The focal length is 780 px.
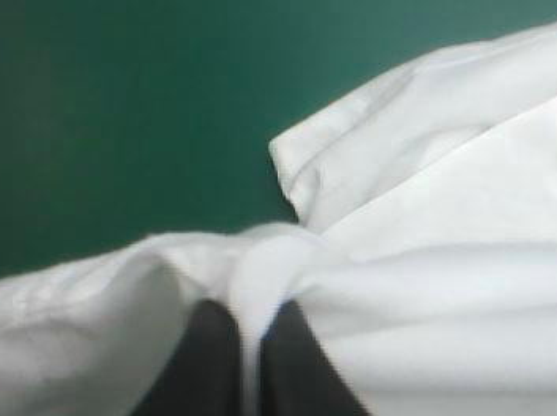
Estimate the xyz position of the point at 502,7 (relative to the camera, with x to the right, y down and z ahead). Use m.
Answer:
(0.106, -0.095, 0.369)

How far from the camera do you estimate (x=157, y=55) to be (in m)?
0.393

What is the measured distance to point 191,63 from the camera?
389mm

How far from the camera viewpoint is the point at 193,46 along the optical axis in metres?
0.391

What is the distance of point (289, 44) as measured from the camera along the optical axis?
383 mm

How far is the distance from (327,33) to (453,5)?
6.1cm

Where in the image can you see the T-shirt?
(537, 300)

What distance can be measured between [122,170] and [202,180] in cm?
4.1

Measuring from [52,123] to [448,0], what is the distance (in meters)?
0.205

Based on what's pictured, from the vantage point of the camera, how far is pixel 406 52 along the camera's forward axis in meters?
0.373

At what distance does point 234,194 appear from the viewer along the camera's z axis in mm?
367

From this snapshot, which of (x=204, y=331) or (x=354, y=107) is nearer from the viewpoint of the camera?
(x=204, y=331)

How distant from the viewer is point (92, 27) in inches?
15.88

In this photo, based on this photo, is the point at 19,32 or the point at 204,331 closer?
the point at 204,331

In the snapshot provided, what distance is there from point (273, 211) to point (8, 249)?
0.424ft

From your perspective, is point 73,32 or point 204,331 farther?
point 73,32

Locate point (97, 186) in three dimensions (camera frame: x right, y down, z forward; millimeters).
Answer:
(-88, -10, 374)

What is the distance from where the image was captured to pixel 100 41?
15.74 inches
